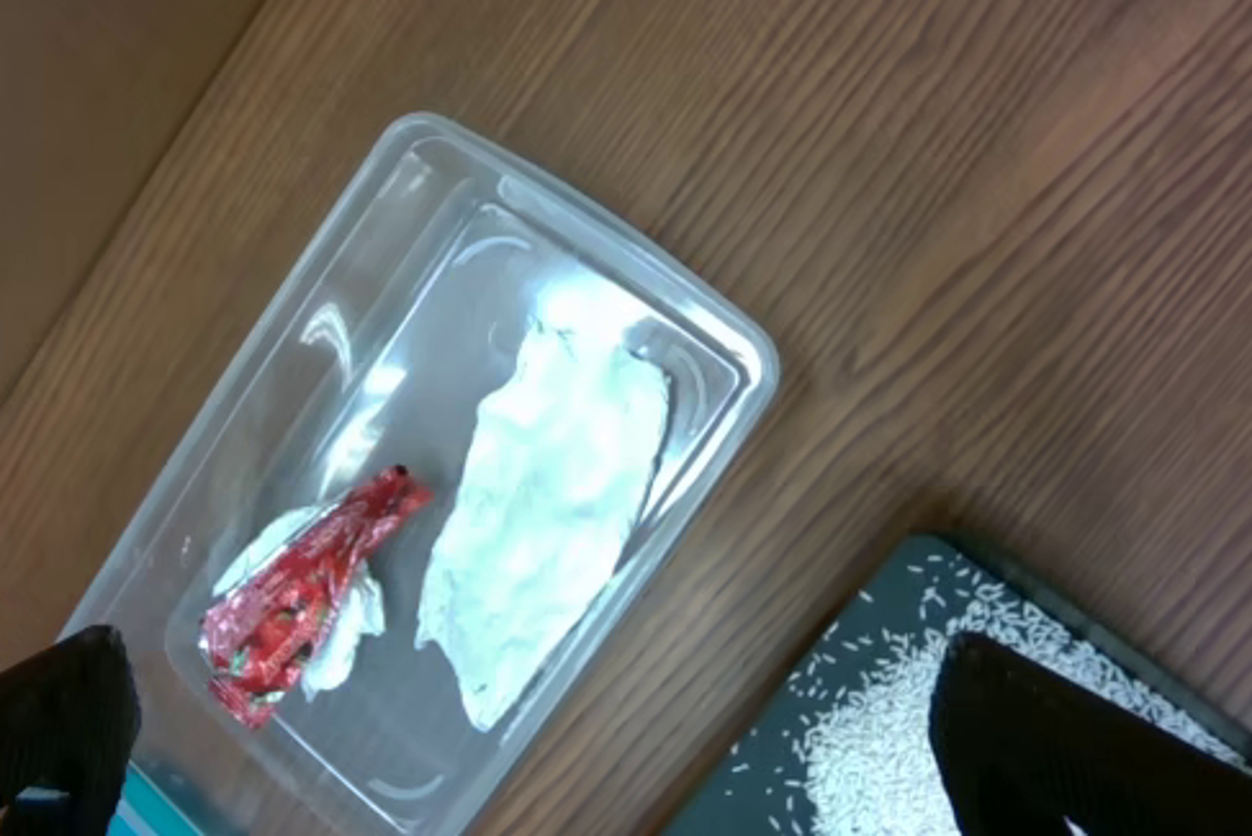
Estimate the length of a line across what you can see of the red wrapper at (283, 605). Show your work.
Physical span ~ 13.3 cm
Edges: (215, 695), (389, 469)
Apparent span = sqrt((389 - 215)**2 + (695 - 469)**2) = 285 px
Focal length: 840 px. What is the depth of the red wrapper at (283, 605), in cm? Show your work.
Distance = focal length * physical span / apparent span = 840 * 13.3 / 285 = 39.2 cm
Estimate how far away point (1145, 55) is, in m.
0.358
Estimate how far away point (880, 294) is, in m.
0.382
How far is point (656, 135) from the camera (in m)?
0.413
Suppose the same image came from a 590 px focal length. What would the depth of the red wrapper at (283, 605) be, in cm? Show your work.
Distance = focal length * physical span / apparent span = 590 * 13.3 / 285 = 27.5 cm
